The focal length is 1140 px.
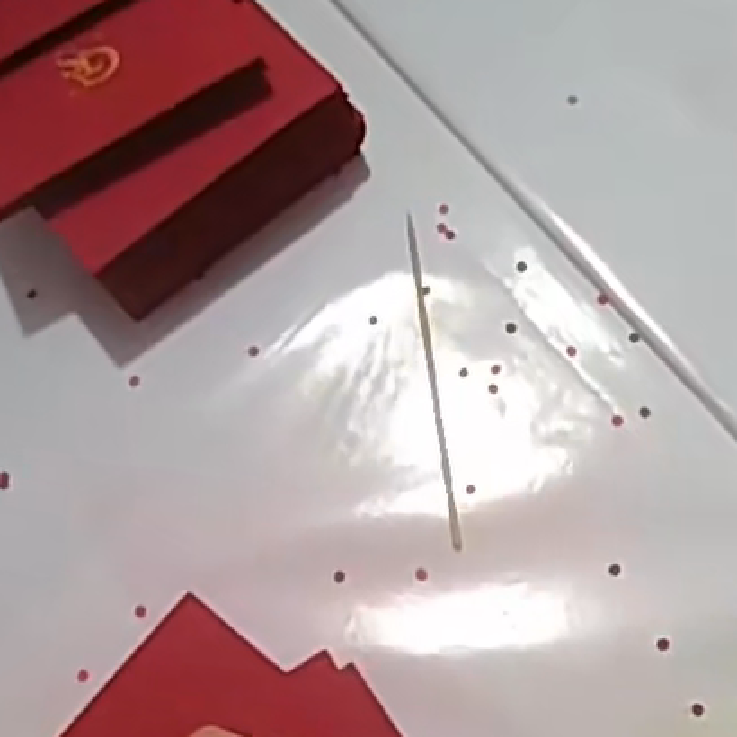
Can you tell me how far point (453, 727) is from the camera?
1.522 feet

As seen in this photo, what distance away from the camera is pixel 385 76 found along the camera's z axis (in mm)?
590

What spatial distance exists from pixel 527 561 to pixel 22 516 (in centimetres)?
22.9

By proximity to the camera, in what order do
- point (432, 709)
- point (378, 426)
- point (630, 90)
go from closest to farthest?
point (432, 709), point (378, 426), point (630, 90)

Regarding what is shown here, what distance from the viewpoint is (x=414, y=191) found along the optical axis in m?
0.566

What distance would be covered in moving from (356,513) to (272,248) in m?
0.141

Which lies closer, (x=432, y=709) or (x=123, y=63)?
(x=432, y=709)

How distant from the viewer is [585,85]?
22.74 inches

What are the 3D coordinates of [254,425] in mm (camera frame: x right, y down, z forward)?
(-52, 26, 526)

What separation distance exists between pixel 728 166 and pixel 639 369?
0.115 m

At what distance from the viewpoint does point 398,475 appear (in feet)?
1.681

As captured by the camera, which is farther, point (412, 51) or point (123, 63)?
point (412, 51)

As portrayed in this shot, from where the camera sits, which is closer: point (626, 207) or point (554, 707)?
point (554, 707)

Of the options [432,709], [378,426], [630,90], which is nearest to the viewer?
[432,709]

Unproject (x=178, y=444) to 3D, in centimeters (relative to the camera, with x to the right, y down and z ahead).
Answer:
(-8.6, 3.5, 52.9)

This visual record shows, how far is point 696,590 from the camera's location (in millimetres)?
482

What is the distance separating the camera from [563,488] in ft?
1.661

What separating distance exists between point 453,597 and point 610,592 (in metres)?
0.067

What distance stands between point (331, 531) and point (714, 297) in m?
0.208

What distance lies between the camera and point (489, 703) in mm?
469

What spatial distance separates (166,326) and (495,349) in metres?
0.158

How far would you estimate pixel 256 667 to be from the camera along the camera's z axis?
47.3cm

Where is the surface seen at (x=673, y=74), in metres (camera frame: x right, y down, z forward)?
(0.155, -0.149, 0.574)
